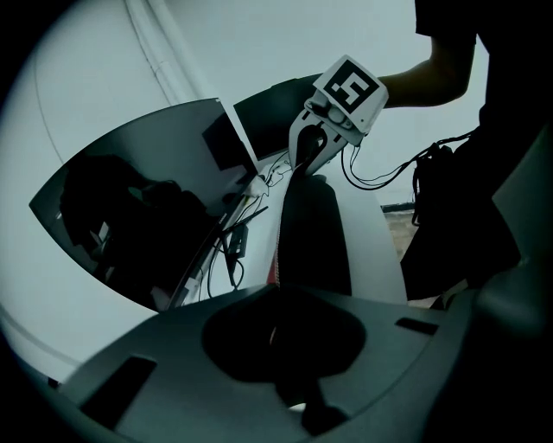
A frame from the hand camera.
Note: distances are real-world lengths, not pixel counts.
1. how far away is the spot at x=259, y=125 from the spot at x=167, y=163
approx. 512 mm
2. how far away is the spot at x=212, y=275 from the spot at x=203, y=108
approx. 572 mm
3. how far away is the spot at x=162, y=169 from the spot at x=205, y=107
approx. 284 mm
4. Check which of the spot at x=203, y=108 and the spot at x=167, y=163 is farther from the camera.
the spot at x=203, y=108
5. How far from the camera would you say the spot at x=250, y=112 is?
approx. 535 mm
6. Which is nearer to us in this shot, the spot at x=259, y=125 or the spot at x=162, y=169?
the spot at x=162, y=169
